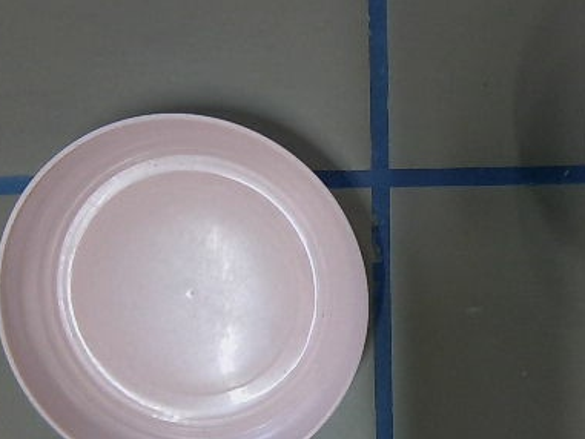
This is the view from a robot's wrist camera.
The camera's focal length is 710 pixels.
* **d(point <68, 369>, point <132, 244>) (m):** 0.08
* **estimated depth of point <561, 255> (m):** 0.38
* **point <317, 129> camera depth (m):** 0.39
